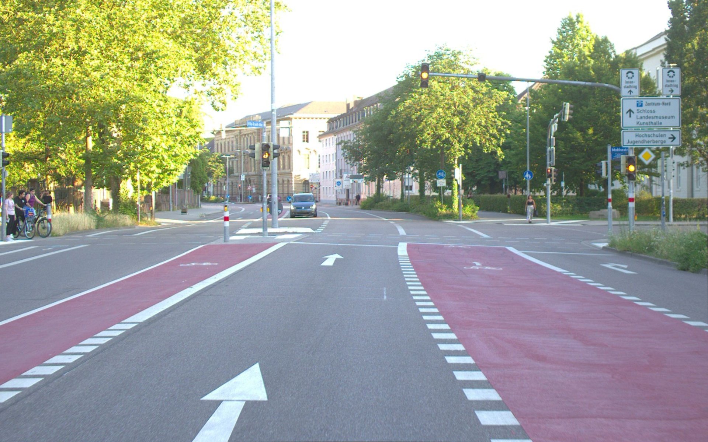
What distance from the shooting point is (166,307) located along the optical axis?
52.5ft

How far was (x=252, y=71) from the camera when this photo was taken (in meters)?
72.1

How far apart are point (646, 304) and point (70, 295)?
8127 mm

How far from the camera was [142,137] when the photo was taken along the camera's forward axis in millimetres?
70326

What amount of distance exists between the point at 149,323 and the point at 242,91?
60094 millimetres

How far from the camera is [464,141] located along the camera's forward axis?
250ft

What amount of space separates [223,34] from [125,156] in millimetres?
16303

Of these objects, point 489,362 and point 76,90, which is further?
point 76,90

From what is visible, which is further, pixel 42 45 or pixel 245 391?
pixel 42 45

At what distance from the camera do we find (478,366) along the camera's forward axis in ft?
35.8

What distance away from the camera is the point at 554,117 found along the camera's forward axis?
79.2m

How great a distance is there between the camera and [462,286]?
798 inches

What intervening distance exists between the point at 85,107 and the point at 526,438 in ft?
174

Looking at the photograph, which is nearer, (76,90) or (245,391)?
(245,391)

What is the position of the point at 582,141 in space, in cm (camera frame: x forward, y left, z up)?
(7697, -1407, 453)

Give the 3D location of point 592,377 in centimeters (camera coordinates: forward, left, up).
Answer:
(1040, -198, -132)

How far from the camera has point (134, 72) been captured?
5804 centimetres

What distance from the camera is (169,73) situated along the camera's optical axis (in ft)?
227

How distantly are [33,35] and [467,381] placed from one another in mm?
53254

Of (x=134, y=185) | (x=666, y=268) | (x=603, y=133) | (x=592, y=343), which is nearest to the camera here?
(x=592, y=343)

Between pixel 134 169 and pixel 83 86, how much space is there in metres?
14.3

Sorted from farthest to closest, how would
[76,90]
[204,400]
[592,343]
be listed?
[76,90] → [592,343] → [204,400]

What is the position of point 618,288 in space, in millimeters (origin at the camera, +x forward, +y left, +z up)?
(21032, -4442, -1184)
